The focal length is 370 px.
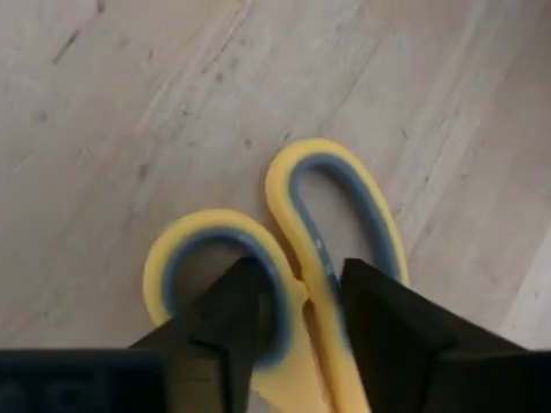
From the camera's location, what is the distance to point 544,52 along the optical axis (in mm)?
124

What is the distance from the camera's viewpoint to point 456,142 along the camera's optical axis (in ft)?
0.381

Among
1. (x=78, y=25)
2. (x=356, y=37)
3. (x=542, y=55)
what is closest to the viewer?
(x=78, y=25)

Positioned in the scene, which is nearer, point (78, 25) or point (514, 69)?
point (78, 25)

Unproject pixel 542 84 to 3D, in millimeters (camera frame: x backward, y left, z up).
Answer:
(-125, -87, 40)

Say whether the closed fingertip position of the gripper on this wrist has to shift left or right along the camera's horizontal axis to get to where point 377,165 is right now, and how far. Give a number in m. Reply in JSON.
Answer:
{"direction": "right", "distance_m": 0.022}

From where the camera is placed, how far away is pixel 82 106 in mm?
84

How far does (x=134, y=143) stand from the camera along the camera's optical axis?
88 millimetres

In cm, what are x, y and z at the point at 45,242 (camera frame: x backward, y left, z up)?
(-8.4, 5.3, -0.8)

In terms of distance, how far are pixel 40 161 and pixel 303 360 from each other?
0.082 meters

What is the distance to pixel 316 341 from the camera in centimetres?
10.1

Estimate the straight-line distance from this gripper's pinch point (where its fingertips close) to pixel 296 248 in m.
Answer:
0.016

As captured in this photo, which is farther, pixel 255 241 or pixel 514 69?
pixel 514 69

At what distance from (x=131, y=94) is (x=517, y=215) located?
124mm

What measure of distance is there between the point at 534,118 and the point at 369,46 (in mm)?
64

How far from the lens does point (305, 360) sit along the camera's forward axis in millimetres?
101

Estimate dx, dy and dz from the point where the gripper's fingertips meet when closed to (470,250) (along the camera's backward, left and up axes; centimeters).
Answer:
(-1.2, -5.5, 0.5)

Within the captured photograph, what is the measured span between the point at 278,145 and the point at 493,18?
8.0 cm

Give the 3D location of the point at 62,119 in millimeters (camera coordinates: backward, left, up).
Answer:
(-83, 48, 20)

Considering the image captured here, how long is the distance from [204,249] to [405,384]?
5.3 centimetres

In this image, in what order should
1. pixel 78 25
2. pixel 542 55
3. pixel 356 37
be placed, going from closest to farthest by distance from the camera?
pixel 78 25 < pixel 356 37 < pixel 542 55

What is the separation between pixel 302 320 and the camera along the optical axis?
9.9 cm

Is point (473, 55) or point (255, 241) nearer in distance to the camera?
point (255, 241)

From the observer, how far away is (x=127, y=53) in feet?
0.282

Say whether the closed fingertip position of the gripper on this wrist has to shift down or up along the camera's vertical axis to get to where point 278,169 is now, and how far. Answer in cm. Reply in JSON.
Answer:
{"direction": "up", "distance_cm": 2.9}

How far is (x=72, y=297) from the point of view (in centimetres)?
8.6
